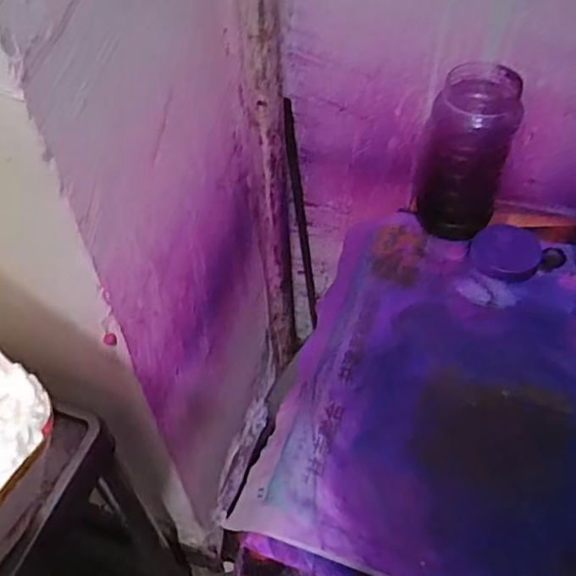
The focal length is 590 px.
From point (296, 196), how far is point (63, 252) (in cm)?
37.5

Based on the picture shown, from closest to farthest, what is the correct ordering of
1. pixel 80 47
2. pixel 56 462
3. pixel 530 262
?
pixel 80 47
pixel 56 462
pixel 530 262

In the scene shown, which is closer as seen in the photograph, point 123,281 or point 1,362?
point 1,362

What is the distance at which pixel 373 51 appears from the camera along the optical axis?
1.923 feet

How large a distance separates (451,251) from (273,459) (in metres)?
0.28

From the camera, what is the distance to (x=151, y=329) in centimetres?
47.7

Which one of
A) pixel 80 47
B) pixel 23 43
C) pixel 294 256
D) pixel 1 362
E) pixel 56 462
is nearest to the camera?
pixel 1 362

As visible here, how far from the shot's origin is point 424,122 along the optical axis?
2.048 feet

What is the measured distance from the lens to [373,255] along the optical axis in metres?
0.63

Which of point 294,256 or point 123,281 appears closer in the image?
point 123,281

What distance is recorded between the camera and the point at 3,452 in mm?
203

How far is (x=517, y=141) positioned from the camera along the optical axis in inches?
23.74

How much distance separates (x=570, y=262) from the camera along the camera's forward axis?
0.58 m

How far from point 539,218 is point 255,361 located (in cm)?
42.7

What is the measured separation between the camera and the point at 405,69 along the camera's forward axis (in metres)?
0.59

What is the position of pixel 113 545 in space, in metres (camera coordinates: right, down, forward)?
(-0.245, 0.360, 0.831)

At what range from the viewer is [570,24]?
0.51 metres

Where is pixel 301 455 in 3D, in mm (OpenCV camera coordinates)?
(11, 138, 489)

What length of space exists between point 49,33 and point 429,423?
41.5cm

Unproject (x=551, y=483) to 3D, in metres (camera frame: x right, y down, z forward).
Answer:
(0.216, 0.160, 0.486)

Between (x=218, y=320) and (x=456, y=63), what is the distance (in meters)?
0.35

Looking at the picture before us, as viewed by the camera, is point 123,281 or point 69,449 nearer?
point 123,281

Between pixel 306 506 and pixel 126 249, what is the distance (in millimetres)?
240
